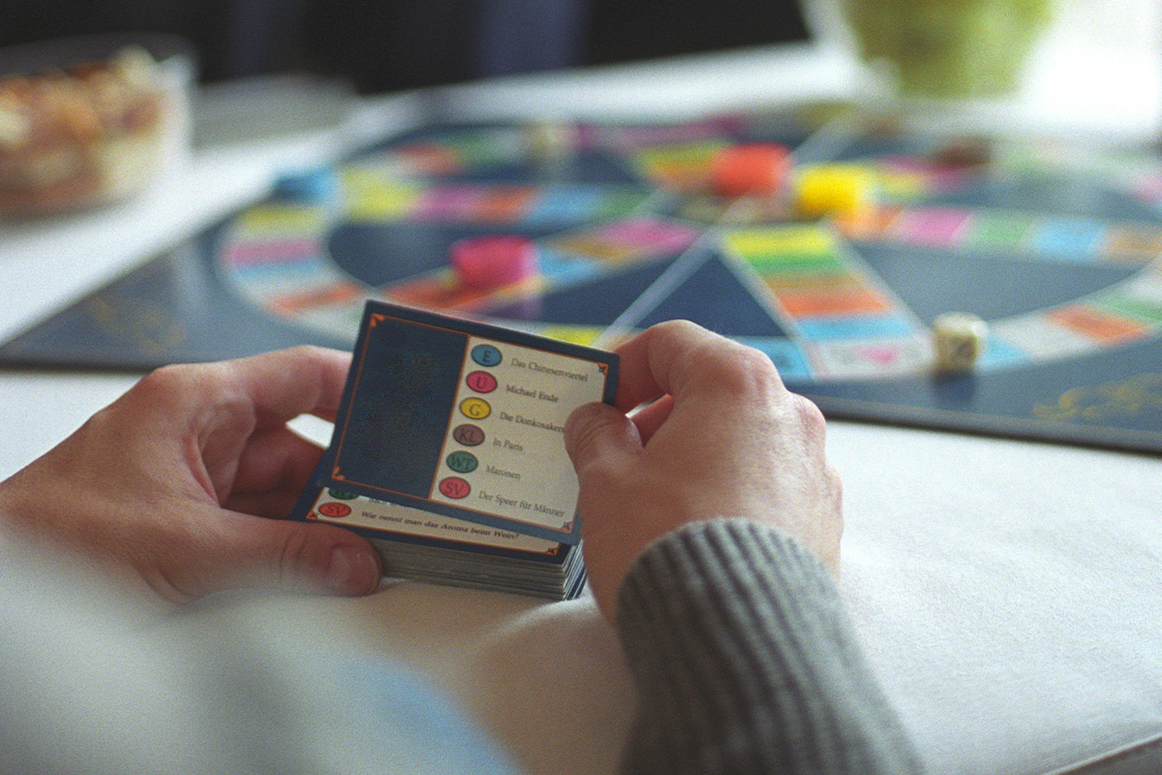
Question: I need the length of the yellow game piece at pixel column 832, row 191. Tell me briefly.
Answer: Roughly 40 millimetres at its longest.

Question: Figure out the length of the pink game piece at pixel column 494, row 261. Tell me briefly.
Answer: My estimate is 38 millimetres.

Question: Where along the depth axis is the yellow game piece at pixel column 832, row 191, counting from the camera? Tell me briefly.
Answer: Somewhere near 752 millimetres.

